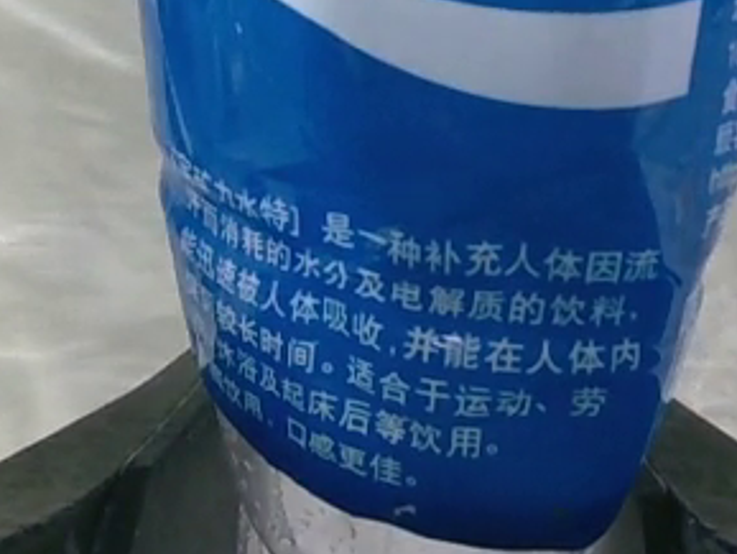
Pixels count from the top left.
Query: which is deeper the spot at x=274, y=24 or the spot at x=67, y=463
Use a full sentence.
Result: Checking the spot at x=274, y=24 against the spot at x=67, y=463, the farther from the camera turns out to be the spot at x=67, y=463.
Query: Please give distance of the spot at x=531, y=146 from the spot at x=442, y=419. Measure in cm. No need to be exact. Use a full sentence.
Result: The actual distance between the spot at x=531, y=146 and the spot at x=442, y=419 is close to 2 centimetres.
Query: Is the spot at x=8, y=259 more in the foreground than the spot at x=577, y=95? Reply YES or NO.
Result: NO
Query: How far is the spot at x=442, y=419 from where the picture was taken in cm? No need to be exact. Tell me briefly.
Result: The depth of the spot at x=442, y=419 is 7 centimetres.
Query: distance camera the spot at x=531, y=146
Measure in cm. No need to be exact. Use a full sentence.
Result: The z-distance from the camera to the spot at x=531, y=146 is 6 centimetres.
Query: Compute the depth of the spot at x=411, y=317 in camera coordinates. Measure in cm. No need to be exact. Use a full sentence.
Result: Along the camera's viewing axis, the spot at x=411, y=317 is 7 centimetres out.
